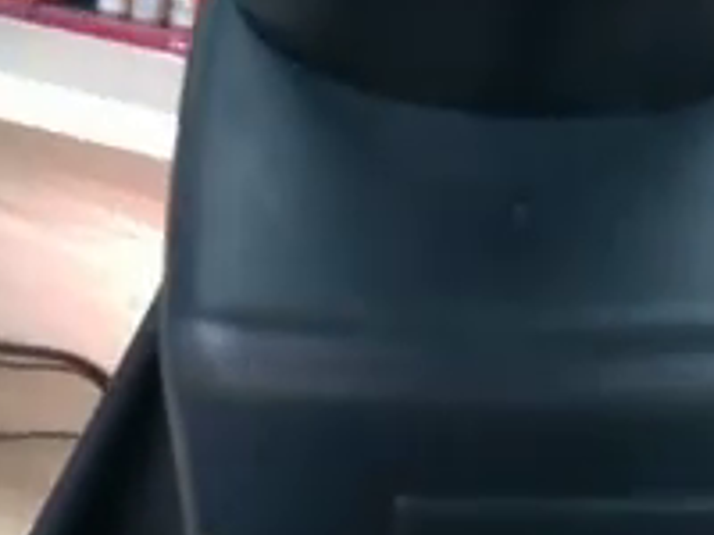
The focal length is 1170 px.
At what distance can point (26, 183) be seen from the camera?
0.612 meters

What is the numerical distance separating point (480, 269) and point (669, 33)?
0.054 ft

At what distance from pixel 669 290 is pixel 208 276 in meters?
0.021

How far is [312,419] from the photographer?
0.052 m

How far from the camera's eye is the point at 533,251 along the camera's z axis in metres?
0.055

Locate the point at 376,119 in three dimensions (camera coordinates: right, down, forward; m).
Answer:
(0.001, -0.008, 0.061)

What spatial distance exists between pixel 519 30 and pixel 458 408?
0.064ft

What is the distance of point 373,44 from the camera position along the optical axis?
6.1 cm

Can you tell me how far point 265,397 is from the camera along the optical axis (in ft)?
0.169

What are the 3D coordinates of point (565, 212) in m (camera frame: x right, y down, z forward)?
(0.010, -0.003, 0.057)

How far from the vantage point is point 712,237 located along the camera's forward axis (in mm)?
55

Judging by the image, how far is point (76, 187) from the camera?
0.601 m

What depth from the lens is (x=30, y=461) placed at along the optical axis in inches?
20.82

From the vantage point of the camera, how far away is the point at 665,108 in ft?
0.203

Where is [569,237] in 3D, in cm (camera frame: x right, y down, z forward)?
(1.0, -0.1, 5.5)
